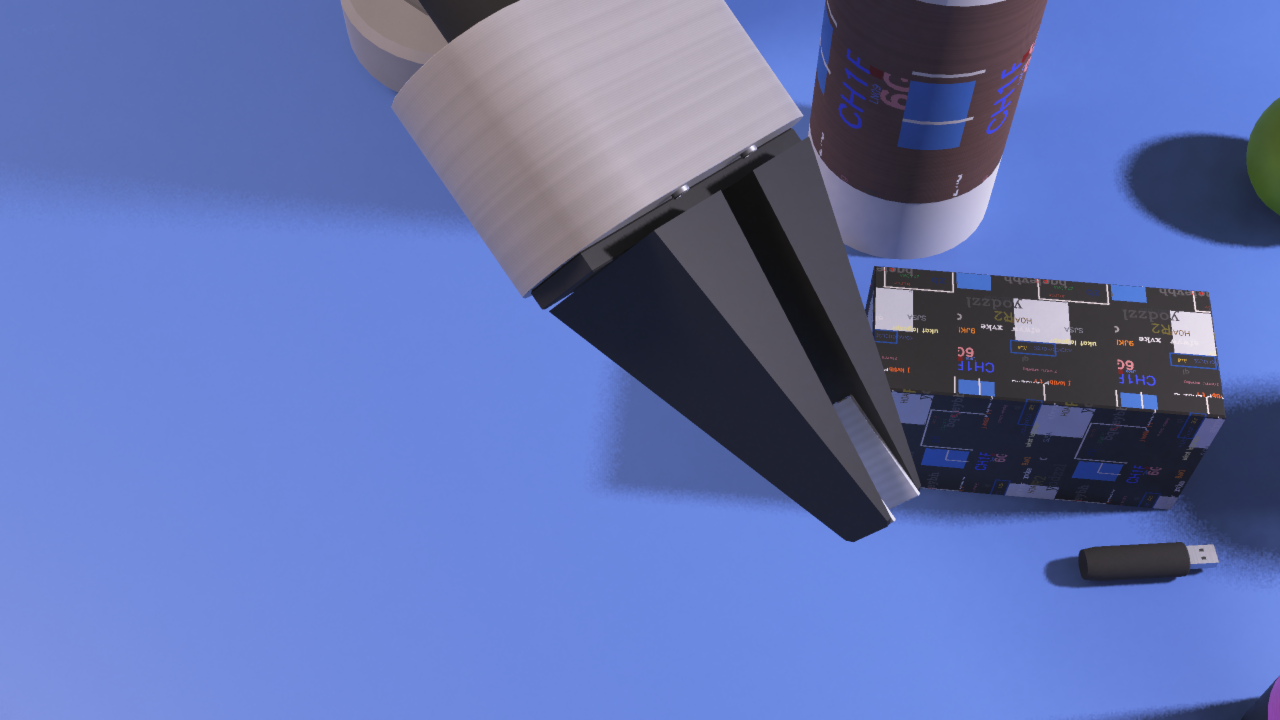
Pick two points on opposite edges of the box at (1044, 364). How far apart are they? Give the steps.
Real span: about 9.1 cm
Opposite edges: (1035, 497), (1051, 280)
Apparent span = sqrt((1051 - 1035)^2 + (497 - 280)^2) = 218 px
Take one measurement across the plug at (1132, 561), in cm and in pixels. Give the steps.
Real span: about 5.6 cm
Opposite edges: (1079, 564), (1217, 557)
Apparent span = sqrt((1217 - 1079)^2 + (564 - 557)^2) = 138 px
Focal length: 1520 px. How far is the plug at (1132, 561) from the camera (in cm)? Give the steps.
Distance from the camera = focal length * real span / apparent span = 1520 * 5.6 / 138 = 61.7 cm
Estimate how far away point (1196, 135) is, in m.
0.738
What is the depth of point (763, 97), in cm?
42.1
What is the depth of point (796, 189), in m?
0.420
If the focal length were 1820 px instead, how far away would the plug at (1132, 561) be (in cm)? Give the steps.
Distance from the camera = focal length * real span / apparent span = 1820 * 5.6 / 138 = 73.9 cm
